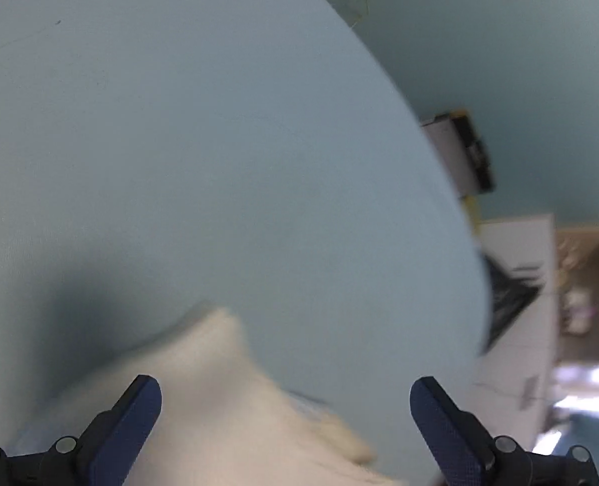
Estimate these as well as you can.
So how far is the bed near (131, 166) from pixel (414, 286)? 47.1 cm.
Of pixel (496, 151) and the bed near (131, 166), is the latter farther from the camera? No.
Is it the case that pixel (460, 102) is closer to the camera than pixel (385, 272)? No.
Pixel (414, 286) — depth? 51.8 cm.
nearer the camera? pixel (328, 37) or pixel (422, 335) Pixel (328, 37).
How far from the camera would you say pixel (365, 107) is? 48.9 cm.
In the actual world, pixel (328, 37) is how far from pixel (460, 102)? 108.2 cm.
